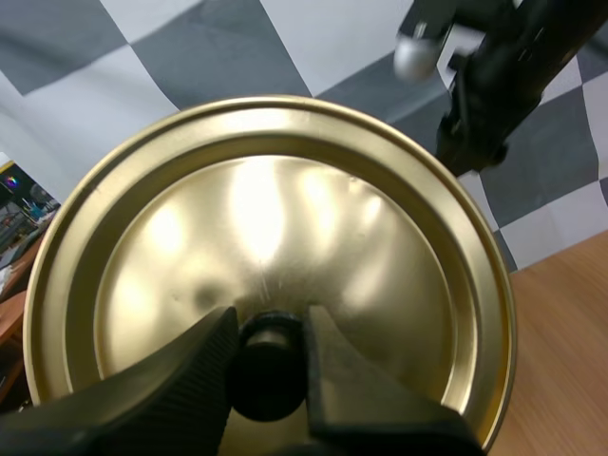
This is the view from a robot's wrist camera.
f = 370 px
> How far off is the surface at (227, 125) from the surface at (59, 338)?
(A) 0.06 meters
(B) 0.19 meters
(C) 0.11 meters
(C) 0.11 meters
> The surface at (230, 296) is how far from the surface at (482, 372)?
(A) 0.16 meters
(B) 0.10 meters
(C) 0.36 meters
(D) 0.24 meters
(B) 0.10 meters
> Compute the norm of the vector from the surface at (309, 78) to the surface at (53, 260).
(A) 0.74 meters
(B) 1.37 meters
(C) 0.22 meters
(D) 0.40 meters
(D) 0.40 meters
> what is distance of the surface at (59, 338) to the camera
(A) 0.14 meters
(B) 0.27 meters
(A) 0.14 meters
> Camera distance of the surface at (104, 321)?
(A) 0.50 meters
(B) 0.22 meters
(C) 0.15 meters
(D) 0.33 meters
(C) 0.15 meters
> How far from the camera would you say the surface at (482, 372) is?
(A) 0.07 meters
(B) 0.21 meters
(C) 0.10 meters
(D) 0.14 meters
(D) 0.14 meters
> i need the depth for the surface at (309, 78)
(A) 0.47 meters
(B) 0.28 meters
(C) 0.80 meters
(A) 0.47 meters
